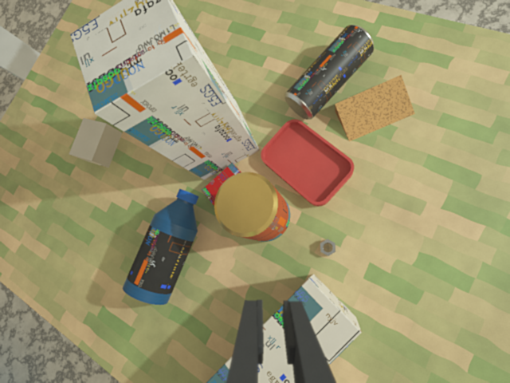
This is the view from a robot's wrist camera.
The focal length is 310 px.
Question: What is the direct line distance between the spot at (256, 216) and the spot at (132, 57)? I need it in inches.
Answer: 7.5 in

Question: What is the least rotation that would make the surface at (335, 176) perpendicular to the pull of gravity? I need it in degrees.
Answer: 0°

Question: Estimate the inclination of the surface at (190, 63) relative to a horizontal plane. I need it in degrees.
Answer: 89°

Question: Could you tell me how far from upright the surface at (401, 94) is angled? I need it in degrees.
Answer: 66°

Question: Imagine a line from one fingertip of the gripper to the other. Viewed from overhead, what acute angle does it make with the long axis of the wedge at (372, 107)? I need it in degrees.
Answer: 21°

